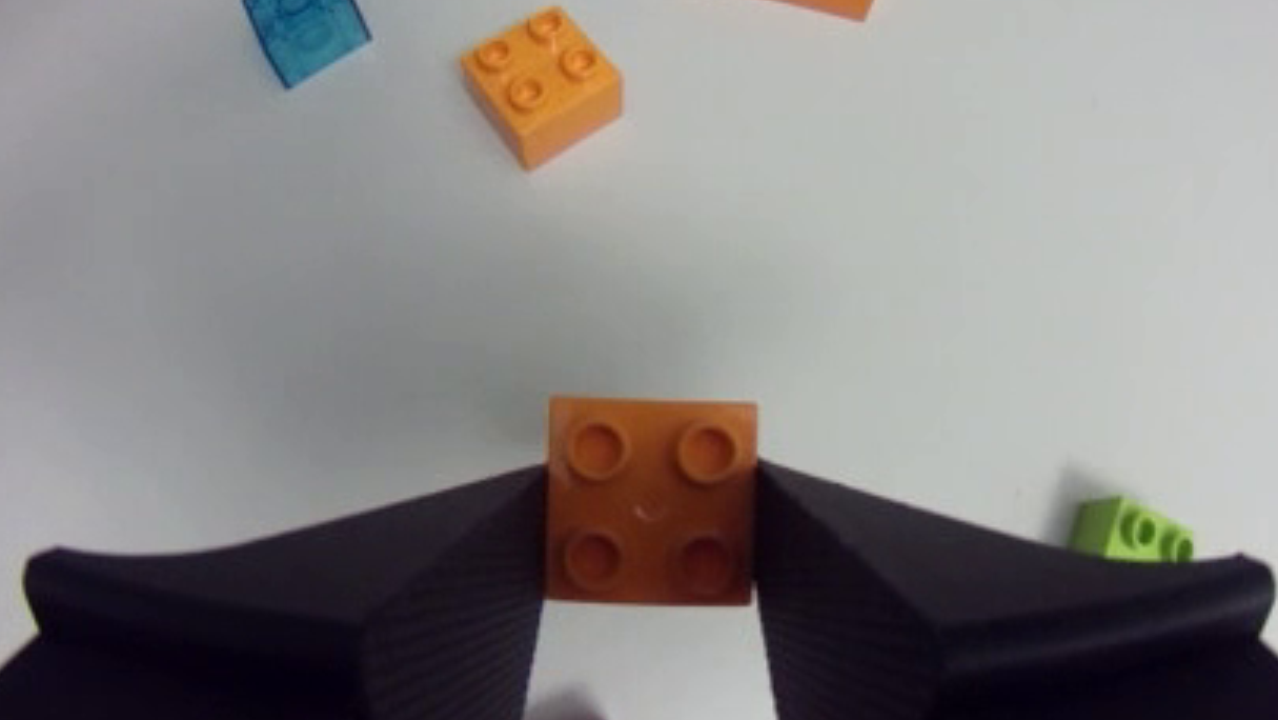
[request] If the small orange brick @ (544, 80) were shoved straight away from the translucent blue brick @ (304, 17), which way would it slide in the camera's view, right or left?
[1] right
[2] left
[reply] 1
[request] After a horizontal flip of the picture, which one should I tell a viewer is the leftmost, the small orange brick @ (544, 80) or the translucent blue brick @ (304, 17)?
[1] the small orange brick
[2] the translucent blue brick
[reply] 1
